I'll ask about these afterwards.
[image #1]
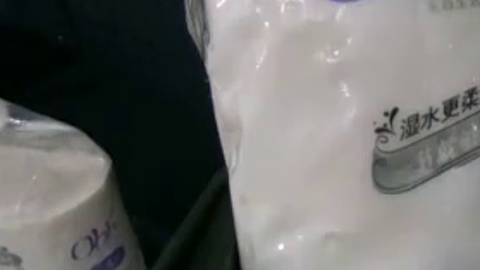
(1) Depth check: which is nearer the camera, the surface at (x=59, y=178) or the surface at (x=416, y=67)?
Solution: the surface at (x=416, y=67)
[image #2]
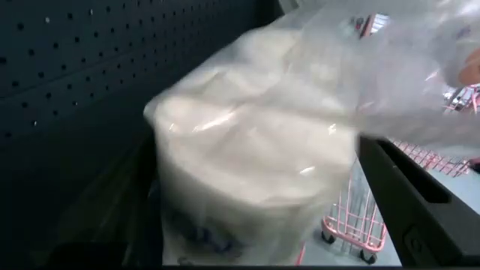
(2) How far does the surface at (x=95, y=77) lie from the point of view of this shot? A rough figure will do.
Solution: 31cm
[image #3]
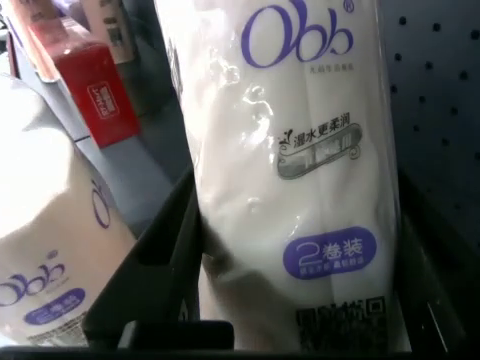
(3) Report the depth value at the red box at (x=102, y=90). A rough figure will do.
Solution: 43cm
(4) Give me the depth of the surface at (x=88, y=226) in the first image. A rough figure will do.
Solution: 29cm
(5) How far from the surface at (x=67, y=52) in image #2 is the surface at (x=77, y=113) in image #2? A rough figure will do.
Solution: 7cm
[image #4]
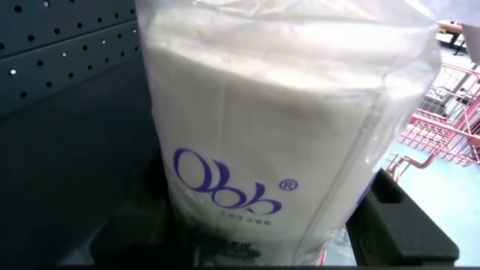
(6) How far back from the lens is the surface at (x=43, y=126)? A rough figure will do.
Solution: 23cm
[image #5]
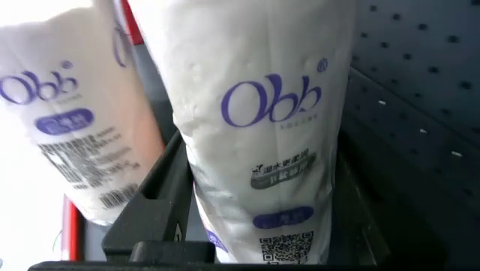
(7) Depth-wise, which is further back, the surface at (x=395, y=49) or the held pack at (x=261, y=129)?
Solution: the surface at (x=395, y=49)
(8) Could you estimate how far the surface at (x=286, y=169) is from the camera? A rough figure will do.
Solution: 9cm
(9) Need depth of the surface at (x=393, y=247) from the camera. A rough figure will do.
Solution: 6cm
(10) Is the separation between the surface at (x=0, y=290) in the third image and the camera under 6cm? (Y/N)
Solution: N
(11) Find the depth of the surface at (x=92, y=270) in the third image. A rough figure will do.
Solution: 16cm
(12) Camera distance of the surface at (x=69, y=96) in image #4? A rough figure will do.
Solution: 26cm
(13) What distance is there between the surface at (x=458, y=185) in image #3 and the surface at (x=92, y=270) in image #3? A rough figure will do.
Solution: 24cm
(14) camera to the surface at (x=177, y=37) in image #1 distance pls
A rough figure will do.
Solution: 59cm
